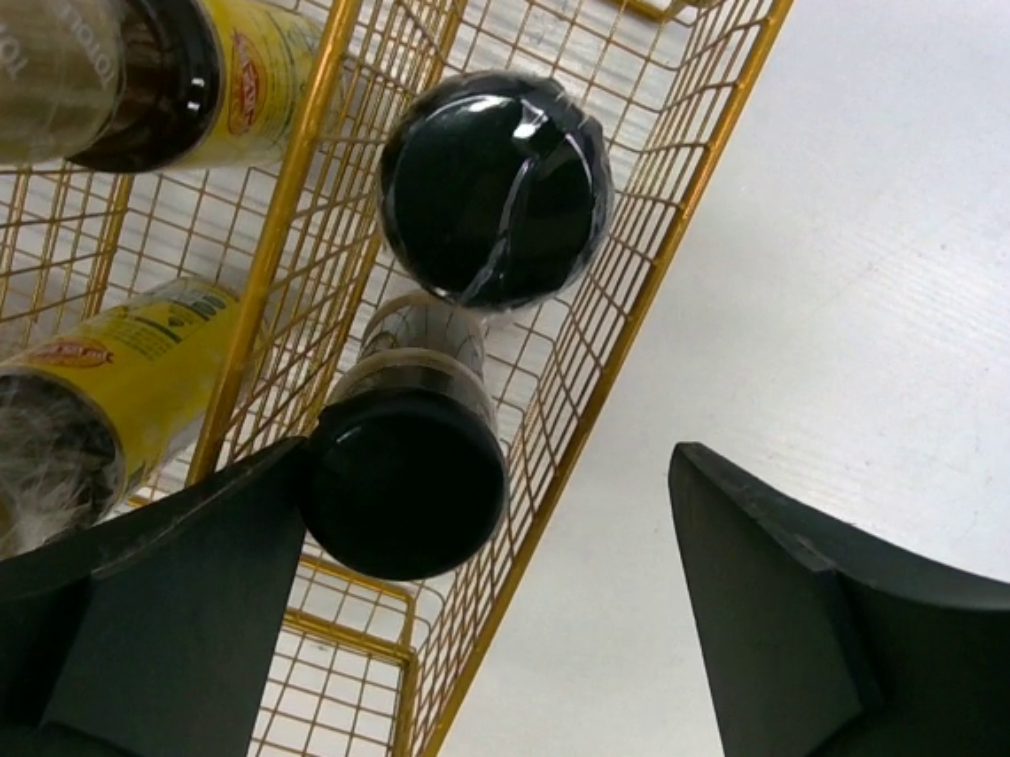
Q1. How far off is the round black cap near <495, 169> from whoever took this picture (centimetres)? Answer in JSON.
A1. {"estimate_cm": 11.4}

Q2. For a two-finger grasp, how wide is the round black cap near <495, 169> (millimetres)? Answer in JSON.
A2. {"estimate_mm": 39}

